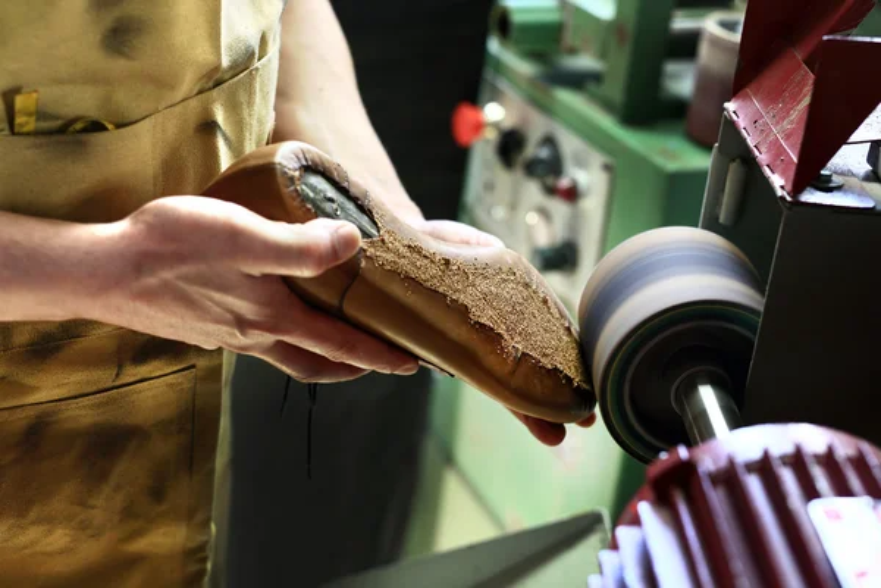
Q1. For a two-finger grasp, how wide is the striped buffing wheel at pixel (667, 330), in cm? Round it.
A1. around 11 cm

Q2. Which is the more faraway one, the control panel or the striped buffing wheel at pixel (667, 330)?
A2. the control panel

